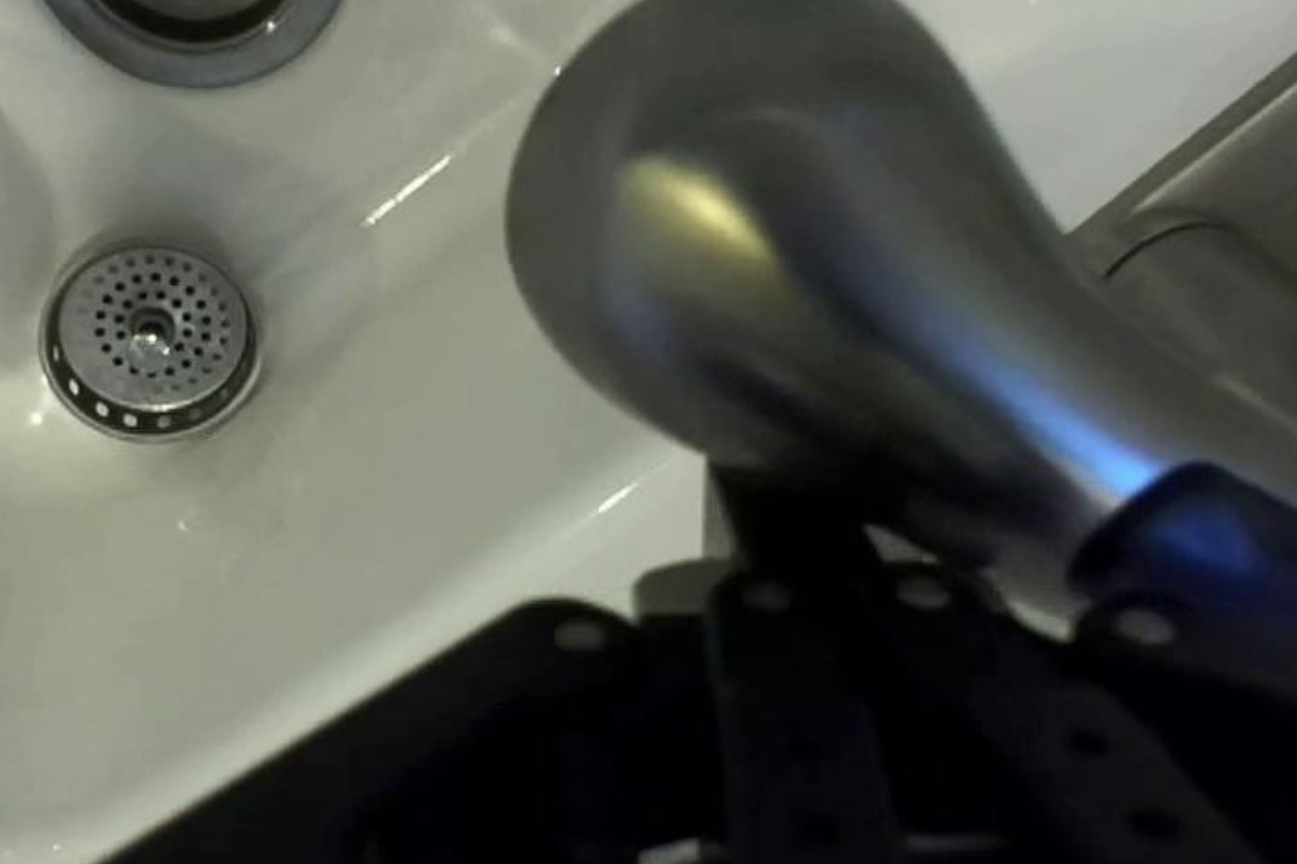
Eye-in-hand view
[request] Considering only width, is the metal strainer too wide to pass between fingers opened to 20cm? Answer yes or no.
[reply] no
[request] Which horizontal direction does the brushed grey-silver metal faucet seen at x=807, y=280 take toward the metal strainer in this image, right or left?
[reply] left
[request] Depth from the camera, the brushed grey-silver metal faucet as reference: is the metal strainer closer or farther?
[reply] farther
